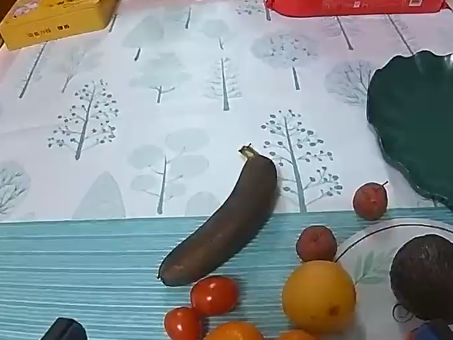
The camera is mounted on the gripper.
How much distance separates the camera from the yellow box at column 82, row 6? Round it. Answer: 50 centimeters
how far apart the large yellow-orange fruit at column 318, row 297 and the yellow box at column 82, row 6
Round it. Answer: 51 centimeters
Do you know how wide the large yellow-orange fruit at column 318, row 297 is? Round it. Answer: 5 centimeters
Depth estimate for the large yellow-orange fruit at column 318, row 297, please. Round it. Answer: 26 centimeters
